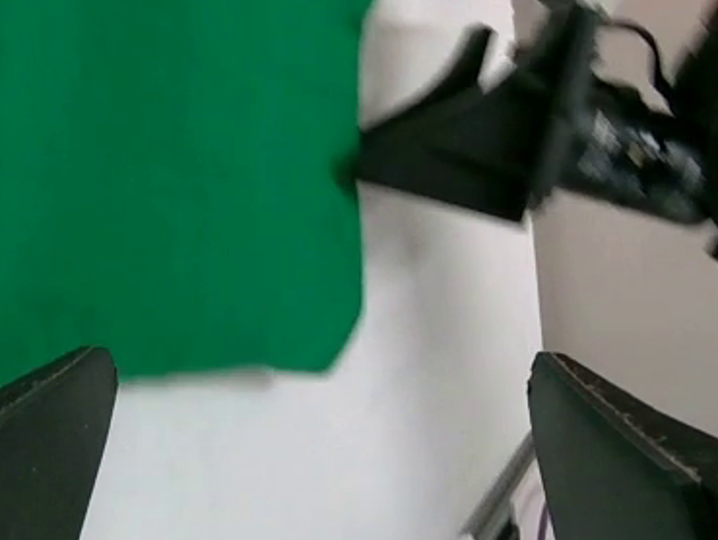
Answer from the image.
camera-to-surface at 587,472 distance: 11.4 cm
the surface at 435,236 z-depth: 55.0 cm
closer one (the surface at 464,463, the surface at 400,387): the surface at 400,387
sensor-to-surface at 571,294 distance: 77.3 cm
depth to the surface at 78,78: 25.8 cm
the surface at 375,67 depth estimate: 47.0 cm
